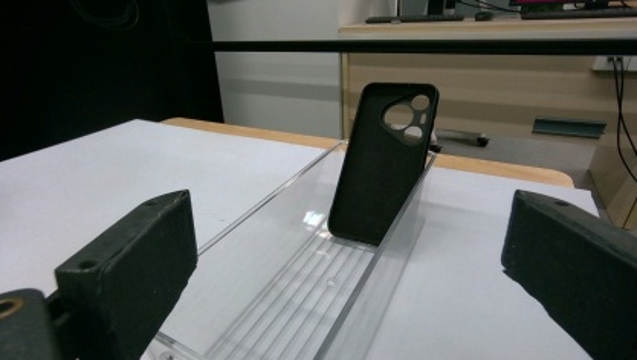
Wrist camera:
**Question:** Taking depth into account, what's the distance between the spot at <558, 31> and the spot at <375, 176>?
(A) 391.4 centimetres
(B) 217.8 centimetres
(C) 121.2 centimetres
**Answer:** (C) 121.2 centimetres

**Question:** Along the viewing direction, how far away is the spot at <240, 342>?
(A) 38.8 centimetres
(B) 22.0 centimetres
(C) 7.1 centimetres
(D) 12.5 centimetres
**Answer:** (B) 22.0 centimetres

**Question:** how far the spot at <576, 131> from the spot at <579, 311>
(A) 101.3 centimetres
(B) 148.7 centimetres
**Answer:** (B) 148.7 centimetres

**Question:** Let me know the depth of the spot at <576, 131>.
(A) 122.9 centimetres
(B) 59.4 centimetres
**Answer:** (A) 122.9 centimetres

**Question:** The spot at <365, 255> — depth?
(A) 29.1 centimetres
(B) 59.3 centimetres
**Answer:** (A) 29.1 centimetres

